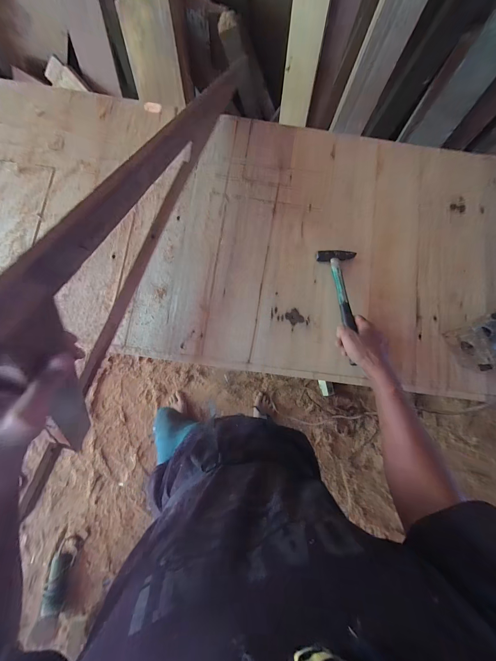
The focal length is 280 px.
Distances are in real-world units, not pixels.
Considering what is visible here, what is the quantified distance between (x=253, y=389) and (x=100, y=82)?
54.73 inches

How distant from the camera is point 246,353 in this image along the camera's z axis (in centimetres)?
60.1

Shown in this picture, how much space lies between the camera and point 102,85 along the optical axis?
107.4 cm

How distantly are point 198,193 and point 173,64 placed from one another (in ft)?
2.232

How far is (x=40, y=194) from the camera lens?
2.040 ft

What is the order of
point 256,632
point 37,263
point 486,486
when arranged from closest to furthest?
1. point 256,632
2. point 37,263
3. point 486,486

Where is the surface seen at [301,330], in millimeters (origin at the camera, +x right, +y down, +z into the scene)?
(118, 0, 615)

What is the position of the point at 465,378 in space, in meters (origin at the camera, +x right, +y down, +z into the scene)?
(0.470, 0.104, 0.603)

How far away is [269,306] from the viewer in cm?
62.0

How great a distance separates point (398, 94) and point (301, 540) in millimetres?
1499

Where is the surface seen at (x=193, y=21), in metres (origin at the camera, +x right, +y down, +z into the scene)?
(-0.184, -1.038, 0.940)

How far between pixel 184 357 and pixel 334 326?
0.332 m

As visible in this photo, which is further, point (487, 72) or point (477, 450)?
point (477, 450)

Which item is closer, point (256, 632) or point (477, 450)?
point (256, 632)

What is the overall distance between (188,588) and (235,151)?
30.29 inches

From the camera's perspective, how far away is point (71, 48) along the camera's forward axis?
998mm

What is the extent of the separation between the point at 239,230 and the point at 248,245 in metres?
0.041

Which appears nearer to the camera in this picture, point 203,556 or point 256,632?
point 256,632

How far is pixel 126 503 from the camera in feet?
3.894

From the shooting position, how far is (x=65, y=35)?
981 mm

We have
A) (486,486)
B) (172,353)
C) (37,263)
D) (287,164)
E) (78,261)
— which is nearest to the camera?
(37,263)

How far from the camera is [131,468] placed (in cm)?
121.7

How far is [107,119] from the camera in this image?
65.7cm
